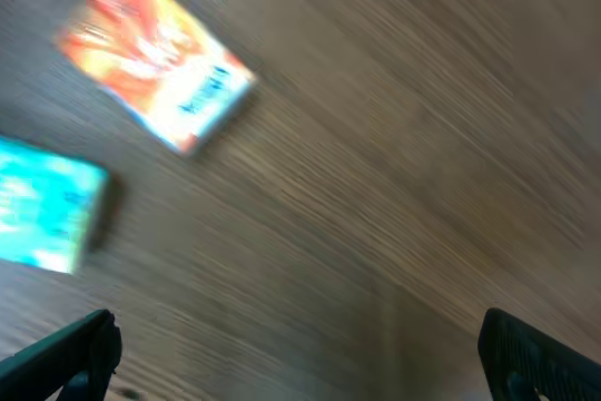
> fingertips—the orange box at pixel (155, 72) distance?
13.1 cm
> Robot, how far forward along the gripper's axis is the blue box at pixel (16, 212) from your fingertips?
6.4 cm
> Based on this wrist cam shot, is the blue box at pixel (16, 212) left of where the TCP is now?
Yes
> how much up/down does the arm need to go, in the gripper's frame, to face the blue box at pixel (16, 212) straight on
Up by 0.1 cm
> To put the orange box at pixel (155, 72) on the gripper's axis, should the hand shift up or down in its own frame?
Up
